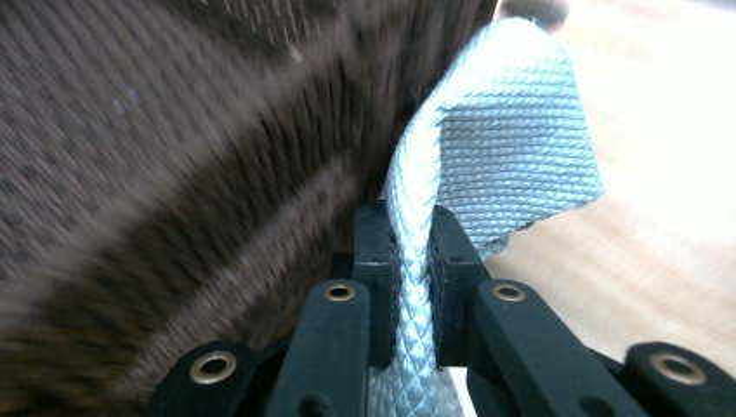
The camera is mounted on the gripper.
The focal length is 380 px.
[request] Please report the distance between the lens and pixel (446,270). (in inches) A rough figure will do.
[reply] Along the camera's viewing axis, pixel (446,270) is 3 inches out.
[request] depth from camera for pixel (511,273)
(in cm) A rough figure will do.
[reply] Pixel (511,273) is at a depth of 18 centimeters.
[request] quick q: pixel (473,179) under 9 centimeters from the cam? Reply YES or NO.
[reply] NO
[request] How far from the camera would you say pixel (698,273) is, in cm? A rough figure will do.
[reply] The camera is separated from pixel (698,273) by 17 centimeters.
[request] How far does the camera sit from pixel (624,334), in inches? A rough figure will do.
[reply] The z-distance from the camera to pixel (624,334) is 6 inches.
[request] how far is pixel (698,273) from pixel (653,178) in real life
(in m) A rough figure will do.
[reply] Measured point to point, pixel (653,178) and pixel (698,273) are 0.05 meters apart.
